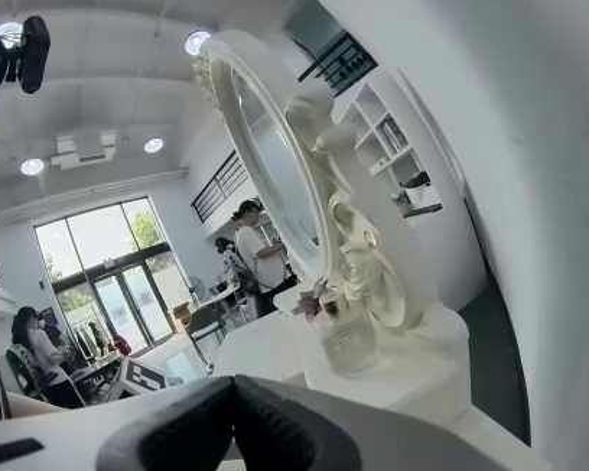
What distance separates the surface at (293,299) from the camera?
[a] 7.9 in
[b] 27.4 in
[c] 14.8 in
[b] 27.4 in
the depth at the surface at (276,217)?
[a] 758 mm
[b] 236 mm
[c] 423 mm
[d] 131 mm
[a] 758 mm
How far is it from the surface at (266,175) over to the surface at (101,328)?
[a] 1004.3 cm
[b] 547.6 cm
[b] 547.6 cm
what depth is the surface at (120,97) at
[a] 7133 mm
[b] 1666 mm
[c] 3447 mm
[c] 3447 mm
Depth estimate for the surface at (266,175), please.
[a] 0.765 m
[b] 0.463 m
[a] 0.765 m
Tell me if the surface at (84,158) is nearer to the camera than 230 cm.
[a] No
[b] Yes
[a] No
